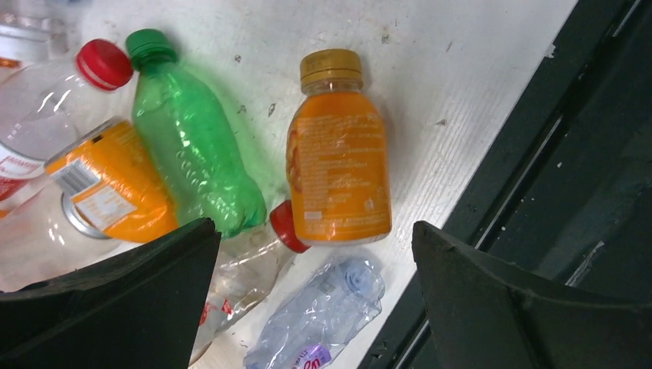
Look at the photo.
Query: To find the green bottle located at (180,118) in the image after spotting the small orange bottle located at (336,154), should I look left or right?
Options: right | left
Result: left
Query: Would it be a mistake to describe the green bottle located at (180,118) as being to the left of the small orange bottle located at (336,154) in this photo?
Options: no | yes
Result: no
